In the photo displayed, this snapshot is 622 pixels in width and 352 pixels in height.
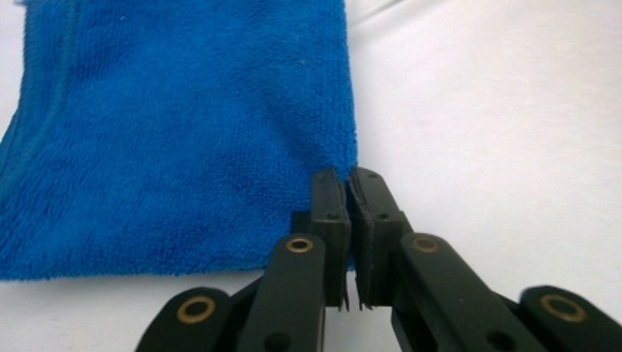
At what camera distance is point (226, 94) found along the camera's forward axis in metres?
0.159

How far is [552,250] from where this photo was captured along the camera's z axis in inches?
5.24

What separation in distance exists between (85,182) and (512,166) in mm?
188

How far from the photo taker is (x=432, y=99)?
0.538 ft

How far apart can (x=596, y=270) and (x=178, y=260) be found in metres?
0.165

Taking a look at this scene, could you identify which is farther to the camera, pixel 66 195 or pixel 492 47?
pixel 492 47

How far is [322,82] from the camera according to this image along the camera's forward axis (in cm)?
14.7

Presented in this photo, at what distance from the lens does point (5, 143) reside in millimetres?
145

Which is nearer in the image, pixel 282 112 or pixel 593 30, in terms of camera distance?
pixel 282 112

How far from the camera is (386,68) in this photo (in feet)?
0.565

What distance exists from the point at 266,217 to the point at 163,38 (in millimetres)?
124

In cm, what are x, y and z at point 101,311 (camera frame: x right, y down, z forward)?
(-8.2, 5.3, 12.4)

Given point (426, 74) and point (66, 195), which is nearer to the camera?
point (66, 195)

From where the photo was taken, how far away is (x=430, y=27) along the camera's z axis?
184mm

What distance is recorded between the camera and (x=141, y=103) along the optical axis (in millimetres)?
158

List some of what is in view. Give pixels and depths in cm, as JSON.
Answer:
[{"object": "blue cloth", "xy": [182, 138], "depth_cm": 14.6}]

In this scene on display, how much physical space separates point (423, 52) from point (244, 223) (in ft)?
0.445

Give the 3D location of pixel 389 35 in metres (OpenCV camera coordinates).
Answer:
(0.045, -0.080, 0.181)
